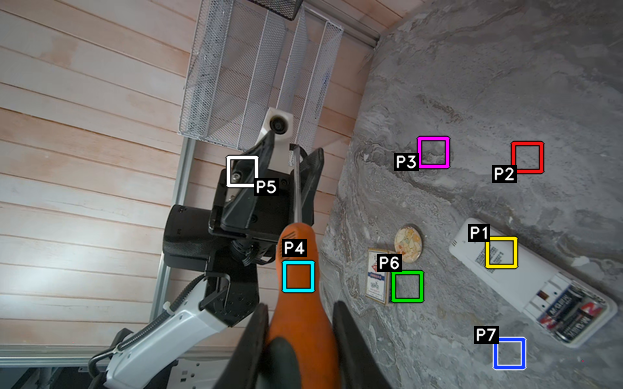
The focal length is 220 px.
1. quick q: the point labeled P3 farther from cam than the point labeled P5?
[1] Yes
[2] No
[1] Yes
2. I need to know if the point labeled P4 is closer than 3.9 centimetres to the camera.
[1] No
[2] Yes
[1] No
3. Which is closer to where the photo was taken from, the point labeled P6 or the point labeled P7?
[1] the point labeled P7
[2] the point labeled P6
[1] the point labeled P7
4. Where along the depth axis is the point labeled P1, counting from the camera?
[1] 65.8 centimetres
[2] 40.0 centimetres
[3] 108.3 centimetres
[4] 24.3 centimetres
[4] 24.3 centimetres
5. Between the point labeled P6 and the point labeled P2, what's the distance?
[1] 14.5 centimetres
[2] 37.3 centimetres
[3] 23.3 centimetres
[3] 23.3 centimetres
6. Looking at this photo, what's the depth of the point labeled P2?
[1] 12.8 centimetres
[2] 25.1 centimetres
[2] 25.1 centimetres
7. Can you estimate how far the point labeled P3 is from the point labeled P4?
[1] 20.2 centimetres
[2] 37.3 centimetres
[2] 37.3 centimetres
